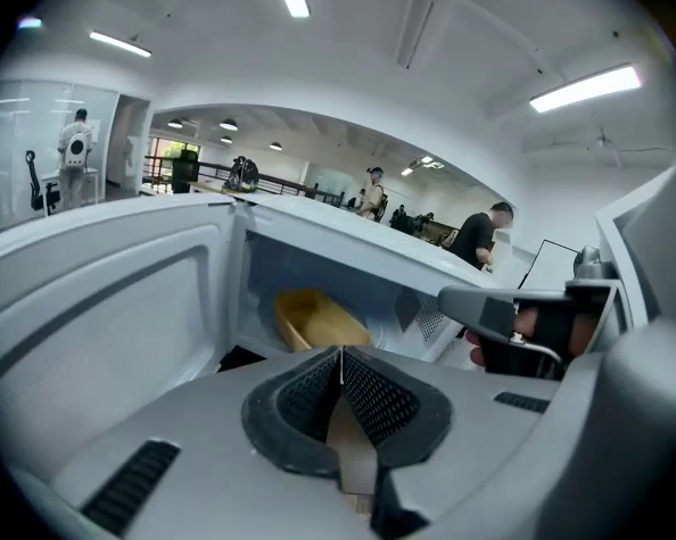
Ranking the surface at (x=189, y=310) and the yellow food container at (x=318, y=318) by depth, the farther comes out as the yellow food container at (x=318, y=318).
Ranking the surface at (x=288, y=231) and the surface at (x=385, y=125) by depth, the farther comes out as the surface at (x=385, y=125).
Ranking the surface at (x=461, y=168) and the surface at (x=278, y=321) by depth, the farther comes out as the surface at (x=461, y=168).
